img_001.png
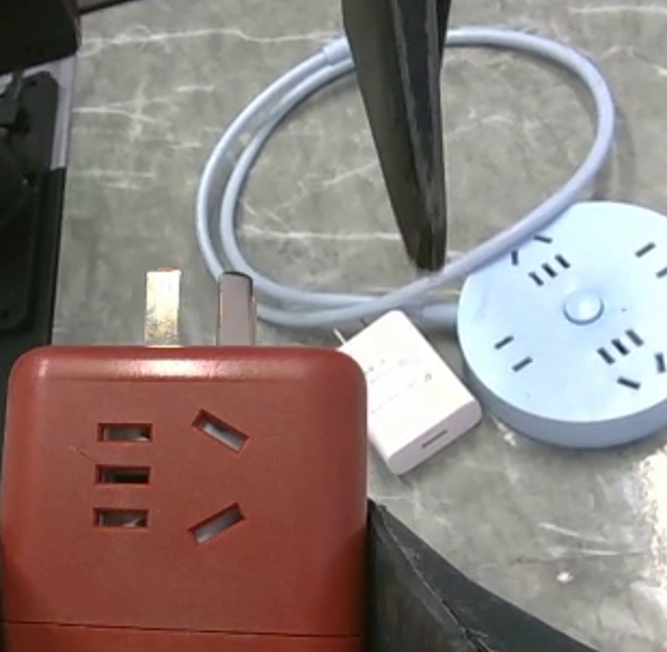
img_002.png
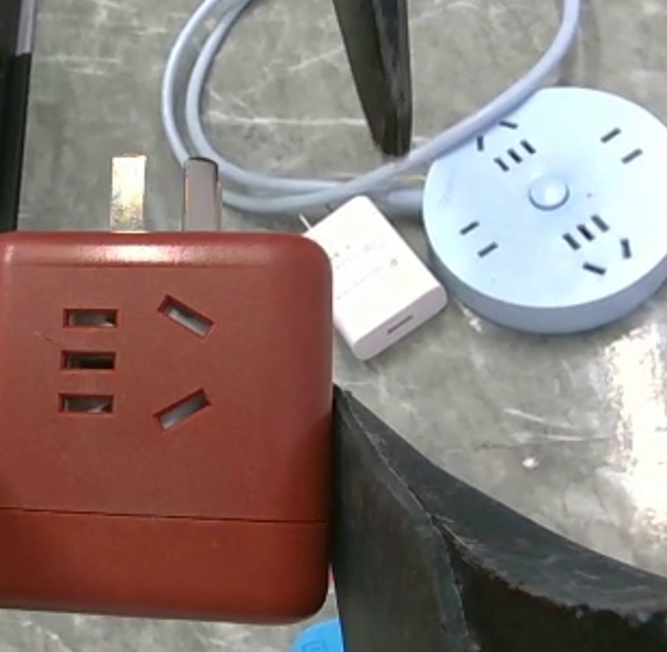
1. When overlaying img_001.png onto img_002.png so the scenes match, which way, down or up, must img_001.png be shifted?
up
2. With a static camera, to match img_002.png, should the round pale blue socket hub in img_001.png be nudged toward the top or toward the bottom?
toward the top
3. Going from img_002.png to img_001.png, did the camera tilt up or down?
up
